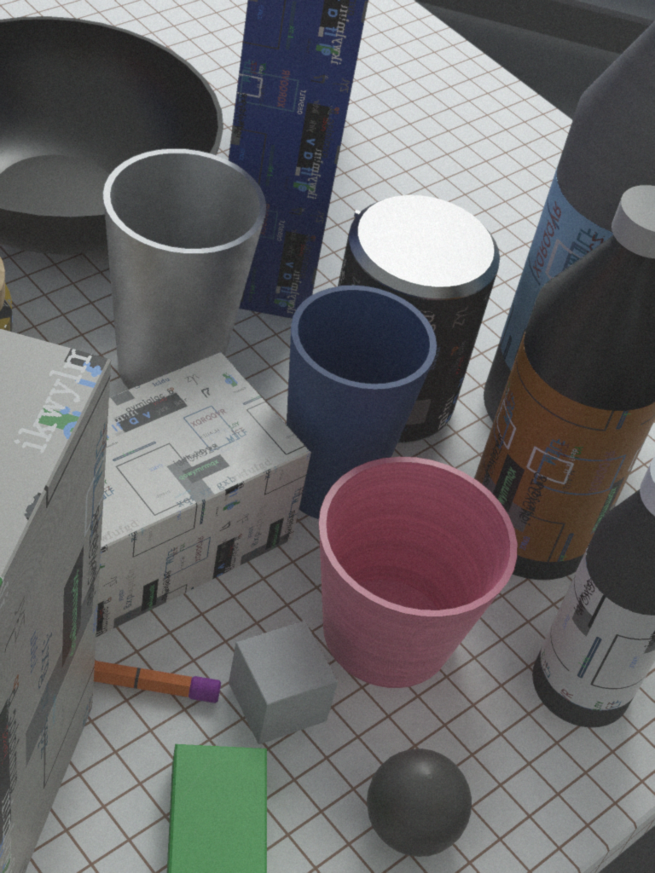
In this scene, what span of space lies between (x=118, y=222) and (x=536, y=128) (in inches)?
15.52

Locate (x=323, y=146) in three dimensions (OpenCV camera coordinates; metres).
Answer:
(-0.002, -0.143, 0.716)

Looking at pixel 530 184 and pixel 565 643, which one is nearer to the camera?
pixel 565 643

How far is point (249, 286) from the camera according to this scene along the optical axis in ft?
2.588

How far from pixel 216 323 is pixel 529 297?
154 millimetres

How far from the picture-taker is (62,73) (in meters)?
0.867

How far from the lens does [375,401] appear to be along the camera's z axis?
0.635 m

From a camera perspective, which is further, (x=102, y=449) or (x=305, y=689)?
(x=305, y=689)

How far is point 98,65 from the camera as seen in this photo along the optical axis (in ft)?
2.844

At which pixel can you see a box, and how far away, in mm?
[191,486], 627 mm

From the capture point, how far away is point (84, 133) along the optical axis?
871mm

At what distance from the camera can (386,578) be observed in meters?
0.686

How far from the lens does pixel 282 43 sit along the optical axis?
2.218ft

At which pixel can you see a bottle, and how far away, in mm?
(578, 396), 614 mm

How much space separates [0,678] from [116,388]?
331 millimetres

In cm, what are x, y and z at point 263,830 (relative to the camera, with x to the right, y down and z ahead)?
(-2.6, 15.7, 57.6)

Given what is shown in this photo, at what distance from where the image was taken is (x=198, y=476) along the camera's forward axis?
0.632 meters

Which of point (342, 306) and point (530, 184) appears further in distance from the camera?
point (530, 184)

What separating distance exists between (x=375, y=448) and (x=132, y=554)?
12.5 cm
